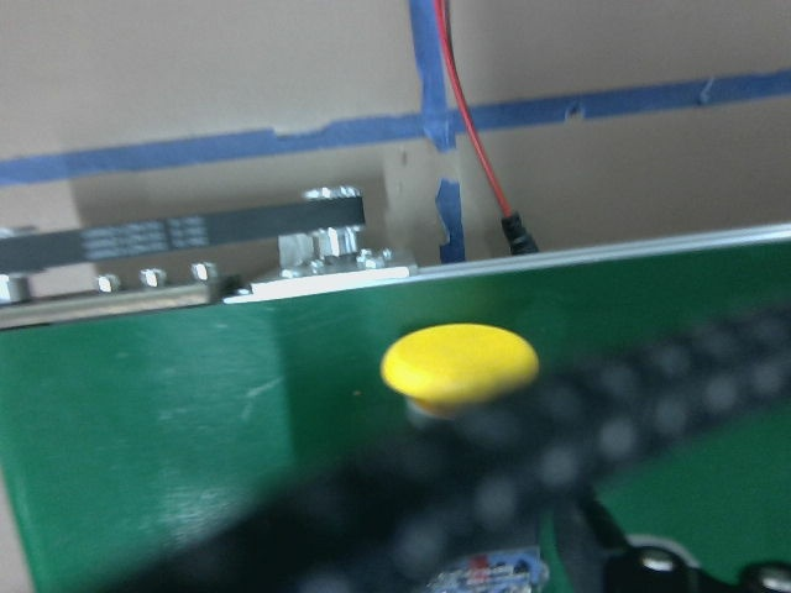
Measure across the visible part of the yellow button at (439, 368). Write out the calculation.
Real size ~ 4.1 cm
Edges: (386, 381), (530, 347)
Size in the image = sqrt((530 - 386)**2 + (381 - 347)**2) = 148 px
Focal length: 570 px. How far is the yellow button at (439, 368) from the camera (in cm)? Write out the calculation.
Distance = focal length * real size / size in the image = 570 * 4.1 / 148 = 15.8 cm
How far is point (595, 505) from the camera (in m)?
0.133
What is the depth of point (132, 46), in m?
0.214
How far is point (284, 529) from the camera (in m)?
0.117
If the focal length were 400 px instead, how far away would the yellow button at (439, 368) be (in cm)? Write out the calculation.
Distance = focal length * real size / size in the image = 400 * 4.1 / 148 = 11.1 cm
